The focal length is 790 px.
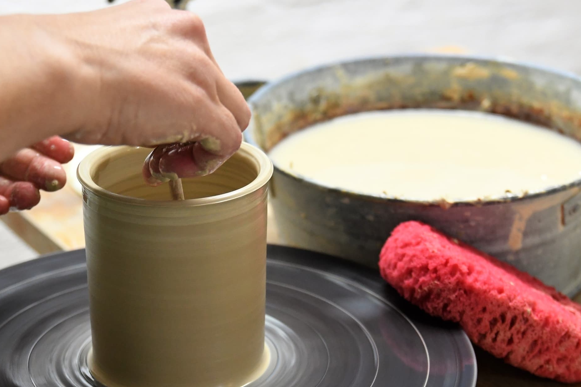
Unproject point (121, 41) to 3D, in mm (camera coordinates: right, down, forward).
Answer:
(-116, -105, 542)

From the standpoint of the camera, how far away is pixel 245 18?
2.23m

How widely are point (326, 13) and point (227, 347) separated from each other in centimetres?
182

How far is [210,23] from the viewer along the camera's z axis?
2.17 meters

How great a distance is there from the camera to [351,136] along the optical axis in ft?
3.62

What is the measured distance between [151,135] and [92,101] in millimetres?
54

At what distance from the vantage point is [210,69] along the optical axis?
58cm

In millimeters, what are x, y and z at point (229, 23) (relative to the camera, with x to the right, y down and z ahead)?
(-172, -473, 2203)

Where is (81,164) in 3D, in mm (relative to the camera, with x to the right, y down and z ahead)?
(-180, -25, 671)

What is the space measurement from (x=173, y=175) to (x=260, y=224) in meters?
0.09

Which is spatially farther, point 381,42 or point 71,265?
point 381,42

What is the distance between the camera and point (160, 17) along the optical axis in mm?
569

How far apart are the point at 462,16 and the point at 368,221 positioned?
6.14 ft

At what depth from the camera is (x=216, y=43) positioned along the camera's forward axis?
2.20 m

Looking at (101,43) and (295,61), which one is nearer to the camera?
(101,43)

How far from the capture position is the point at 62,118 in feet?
1.68

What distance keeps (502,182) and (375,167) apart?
0.16 m

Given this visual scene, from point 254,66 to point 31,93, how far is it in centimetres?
185

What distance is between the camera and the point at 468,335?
2.45ft

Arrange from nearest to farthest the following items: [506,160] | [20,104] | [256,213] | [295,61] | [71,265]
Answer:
[20,104]
[256,213]
[71,265]
[506,160]
[295,61]

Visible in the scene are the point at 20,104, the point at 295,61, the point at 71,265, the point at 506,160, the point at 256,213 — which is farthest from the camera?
the point at 295,61

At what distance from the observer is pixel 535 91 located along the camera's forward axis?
1.12m

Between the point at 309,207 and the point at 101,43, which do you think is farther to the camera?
the point at 309,207
